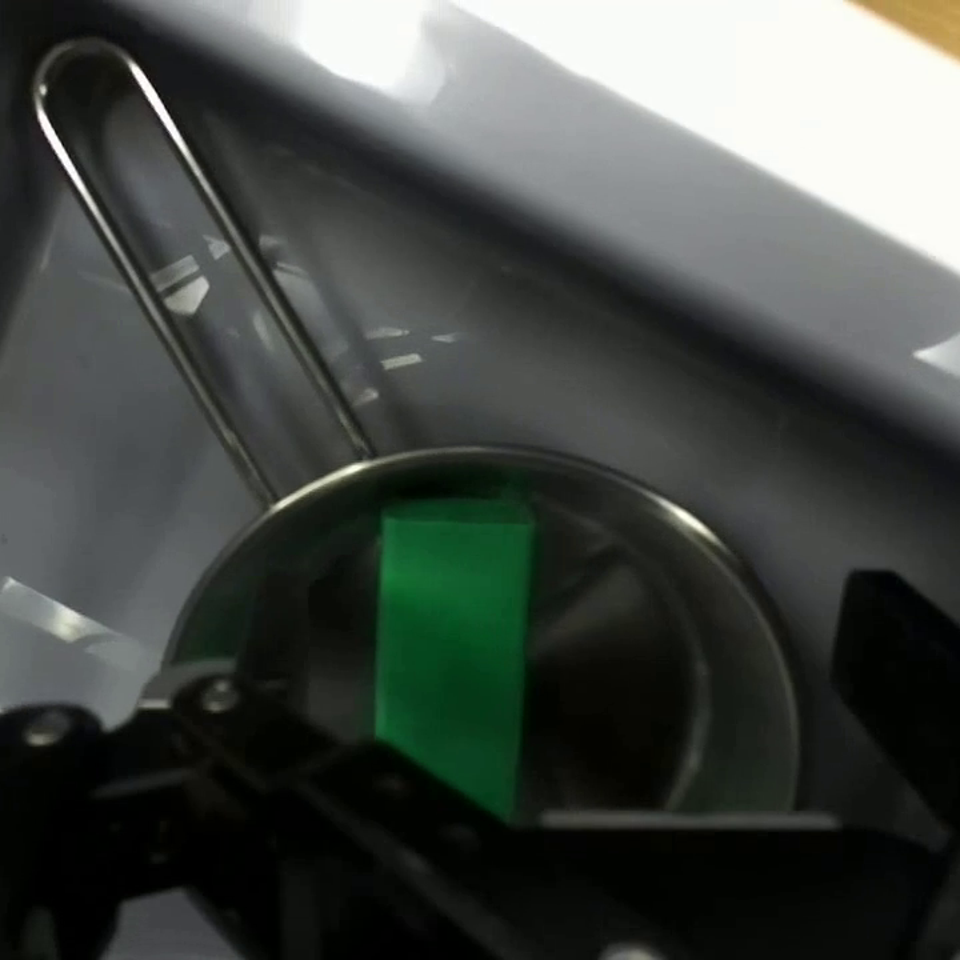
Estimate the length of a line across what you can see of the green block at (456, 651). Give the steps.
True span ≈ 2.8 cm
Opposite edges: (375, 646), (525, 656)
Span in the image = √((525 - 375)² + (656 - 646)²) = 150 px
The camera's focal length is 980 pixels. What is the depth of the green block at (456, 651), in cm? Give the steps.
Distance from the camera = focal length · true span / span in the image = 980 · 2.8 / 150 = 18.3 cm
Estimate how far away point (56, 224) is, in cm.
18.1
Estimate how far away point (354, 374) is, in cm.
18.7
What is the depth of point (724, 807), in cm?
19.2
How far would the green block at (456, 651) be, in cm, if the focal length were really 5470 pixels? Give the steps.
Distance from the camera = focal length · true span / span in the image = 5470 · 2.8 / 150 = 102.1 cm
